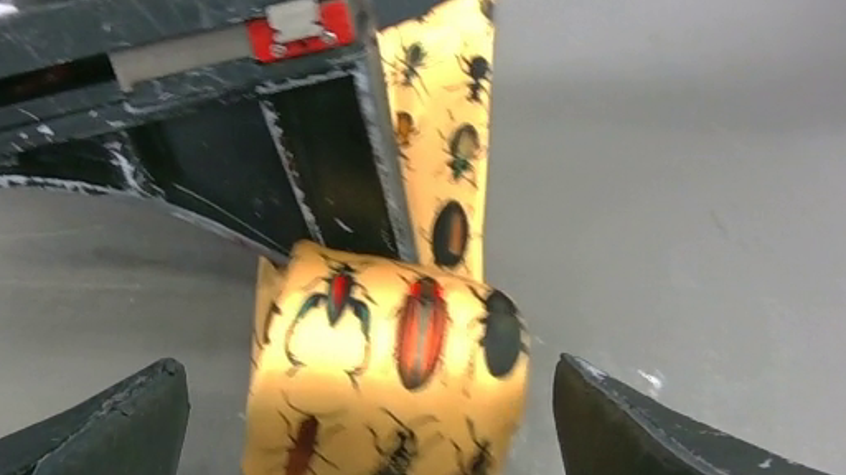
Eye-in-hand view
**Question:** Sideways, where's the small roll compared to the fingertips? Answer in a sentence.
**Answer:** The side offset from the fingertips to the small roll works out to 0.6 cm right.

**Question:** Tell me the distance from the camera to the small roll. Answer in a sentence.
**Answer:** In camera coordinates, the small roll has a depth of 13.7 cm.

